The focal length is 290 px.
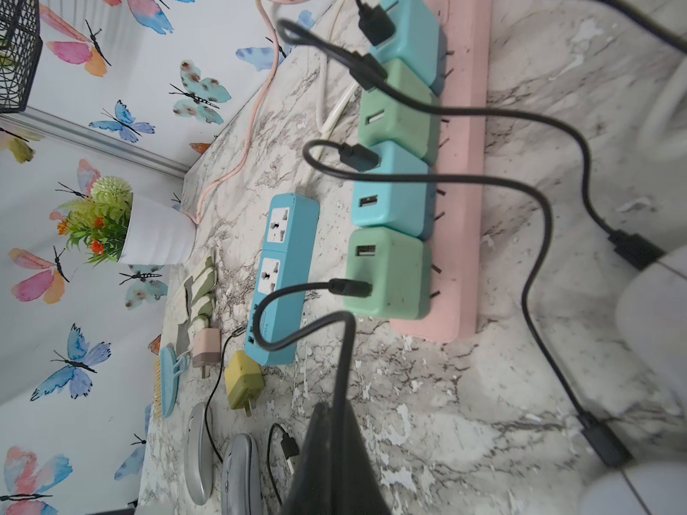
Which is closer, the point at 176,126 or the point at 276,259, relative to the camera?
the point at 276,259

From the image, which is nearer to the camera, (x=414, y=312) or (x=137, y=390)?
(x=414, y=312)

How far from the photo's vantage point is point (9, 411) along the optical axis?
1.633ft

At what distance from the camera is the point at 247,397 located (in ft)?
0.995

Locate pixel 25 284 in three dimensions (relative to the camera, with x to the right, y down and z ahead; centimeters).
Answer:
(-64.0, 5.1, 53.4)

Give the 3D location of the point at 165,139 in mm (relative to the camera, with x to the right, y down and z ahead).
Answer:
(-418, -258, 645)

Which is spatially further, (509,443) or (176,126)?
(176,126)

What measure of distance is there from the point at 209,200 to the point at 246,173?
5.96 inches

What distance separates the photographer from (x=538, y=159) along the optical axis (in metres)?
0.164

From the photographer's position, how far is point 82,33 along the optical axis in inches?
16.13

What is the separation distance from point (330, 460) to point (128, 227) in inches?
22.98

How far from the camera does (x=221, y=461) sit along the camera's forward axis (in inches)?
13.78

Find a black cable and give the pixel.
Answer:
(298, 329)

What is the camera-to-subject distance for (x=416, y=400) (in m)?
0.190

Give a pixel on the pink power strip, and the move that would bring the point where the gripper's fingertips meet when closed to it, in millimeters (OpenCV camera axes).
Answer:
[460, 232], offset (68, -63, 65)

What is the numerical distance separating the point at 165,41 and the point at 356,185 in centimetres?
47.7

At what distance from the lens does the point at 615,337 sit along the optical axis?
13.3 centimetres

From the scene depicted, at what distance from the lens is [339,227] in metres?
0.267

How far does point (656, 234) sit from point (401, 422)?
0.518 feet
